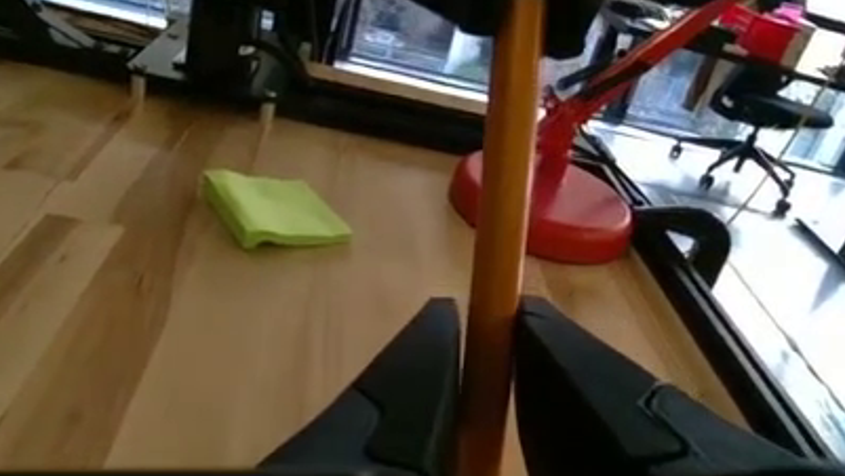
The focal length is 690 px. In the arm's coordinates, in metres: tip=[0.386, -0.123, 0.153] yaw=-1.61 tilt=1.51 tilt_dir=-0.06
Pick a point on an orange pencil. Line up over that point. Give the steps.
Orange pencil: at (511, 114)
Going straight down, the gripper lands at: (495, 326)
Gap right in the image: about -0.008 m (measured in the arm's xy plane; from this camera angle, the point appears right of the landing spot)
Gap up in the image: about 0.006 m
Image right, in the arm's axes = (cos(yaw), sin(yaw)) = (cos(-1.61), sin(-1.61)) = (-0.039, -0.999)
Image up, in the arm's axes = (-sin(yaw), cos(yaw)) = (0.999, -0.039)
Move = gap right * image right + gap up * image up = -0.008 * (-0.039, -0.999) + 0.006 * (0.999, -0.039) = (0.006, 0.008) m
New position = tip + move = (0.386, -0.123) + (0.006, 0.008) = (0.392, -0.115) m
Distance to move = sqrt(0.006^2 + 0.008^2) = 0.010 m
Lined up to begin with (within 0.02 m)? 0.010 < 0.02, so yes
